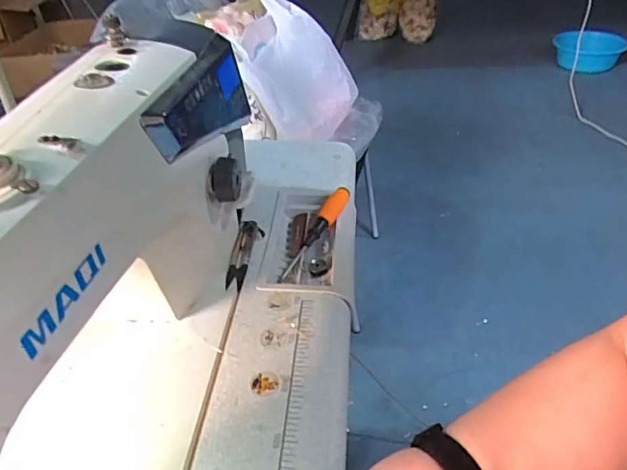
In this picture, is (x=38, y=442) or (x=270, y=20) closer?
(x=38, y=442)

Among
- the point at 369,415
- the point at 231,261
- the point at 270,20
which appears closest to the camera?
the point at 231,261

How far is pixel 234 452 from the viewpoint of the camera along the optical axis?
1.247 ft

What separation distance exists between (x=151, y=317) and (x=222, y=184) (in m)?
0.146

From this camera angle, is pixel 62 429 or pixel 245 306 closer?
pixel 62 429

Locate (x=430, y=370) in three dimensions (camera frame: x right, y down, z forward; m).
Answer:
(0.287, 0.333, 1.243)

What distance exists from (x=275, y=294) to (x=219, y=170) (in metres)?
0.136

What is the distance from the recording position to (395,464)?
338 mm

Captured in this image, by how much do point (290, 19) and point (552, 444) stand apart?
1.180 meters

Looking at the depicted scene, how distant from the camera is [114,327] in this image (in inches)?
19.06

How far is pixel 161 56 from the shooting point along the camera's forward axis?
0.445m

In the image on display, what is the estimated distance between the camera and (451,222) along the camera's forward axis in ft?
5.905

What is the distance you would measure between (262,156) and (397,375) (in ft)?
2.379

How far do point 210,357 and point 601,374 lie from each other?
310mm

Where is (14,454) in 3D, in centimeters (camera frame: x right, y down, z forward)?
(-22.7, 16.7, 38.3)

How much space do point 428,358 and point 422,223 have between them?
24.09 inches

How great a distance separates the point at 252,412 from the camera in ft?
1.335

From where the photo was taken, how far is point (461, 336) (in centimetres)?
134.8

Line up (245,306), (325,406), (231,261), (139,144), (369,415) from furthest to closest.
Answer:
1. (369,415)
2. (231,261)
3. (245,306)
4. (325,406)
5. (139,144)

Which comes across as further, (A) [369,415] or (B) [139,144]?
(A) [369,415]

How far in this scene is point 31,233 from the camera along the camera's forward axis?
0.262 meters

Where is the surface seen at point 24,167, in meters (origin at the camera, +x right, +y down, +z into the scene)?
(-0.164, -0.038, 0.287)

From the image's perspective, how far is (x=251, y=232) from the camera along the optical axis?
58.8 cm
